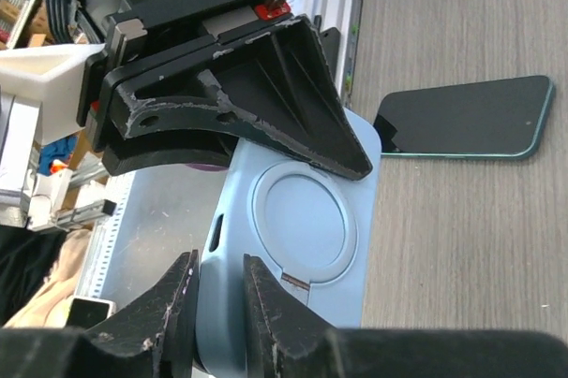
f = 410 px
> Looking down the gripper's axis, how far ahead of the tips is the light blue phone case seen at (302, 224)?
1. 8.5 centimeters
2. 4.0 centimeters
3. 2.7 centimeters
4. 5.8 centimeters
3
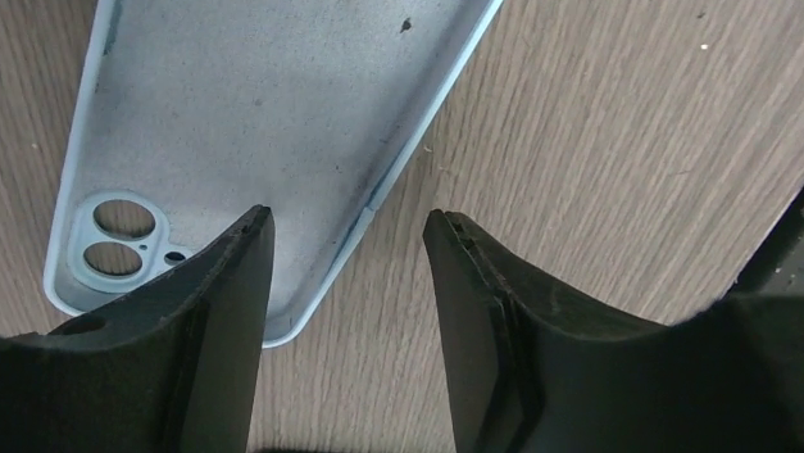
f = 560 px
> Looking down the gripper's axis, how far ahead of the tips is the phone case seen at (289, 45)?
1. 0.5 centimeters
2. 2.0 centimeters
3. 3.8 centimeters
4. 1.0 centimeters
2
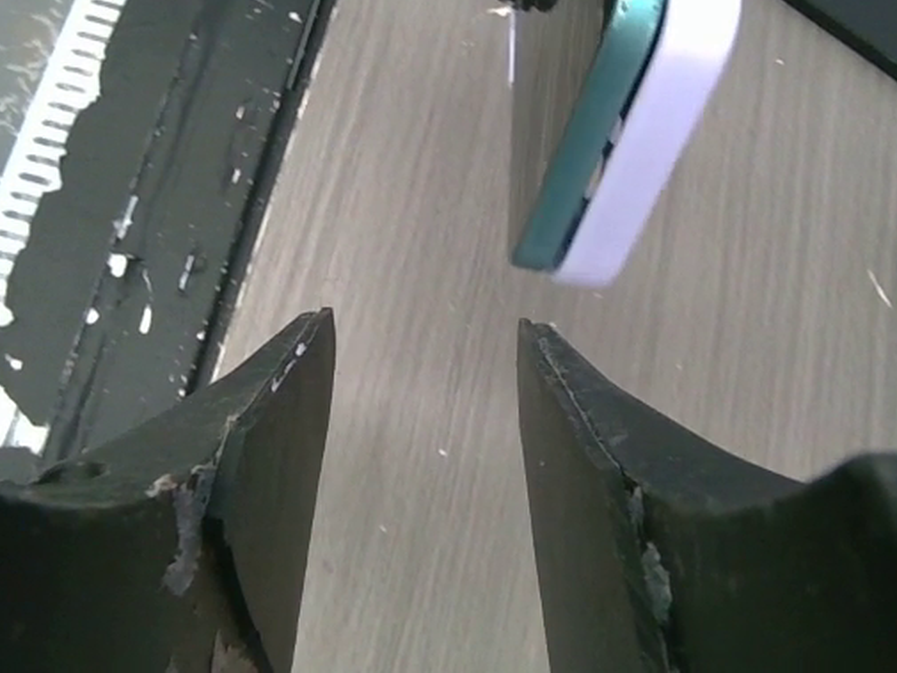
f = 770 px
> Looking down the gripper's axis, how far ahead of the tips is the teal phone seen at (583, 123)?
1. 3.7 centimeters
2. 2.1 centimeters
2
